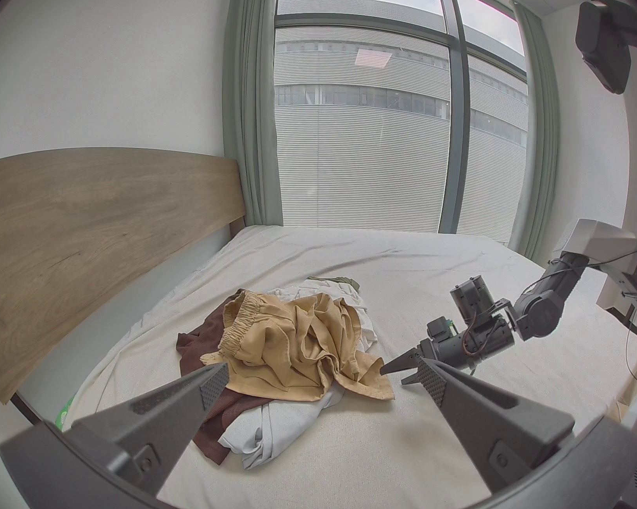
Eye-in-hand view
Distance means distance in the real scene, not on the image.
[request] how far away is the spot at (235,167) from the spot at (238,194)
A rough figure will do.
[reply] ~18 cm
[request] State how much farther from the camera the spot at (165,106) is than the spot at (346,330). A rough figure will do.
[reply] Roughly 21 cm farther from the camera.
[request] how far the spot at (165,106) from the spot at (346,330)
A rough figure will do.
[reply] It's about 106 cm.
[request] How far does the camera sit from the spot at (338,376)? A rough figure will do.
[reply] It's about 31 cm away.
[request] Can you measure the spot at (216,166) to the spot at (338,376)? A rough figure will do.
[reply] Roughly 113 cm in a straight line.
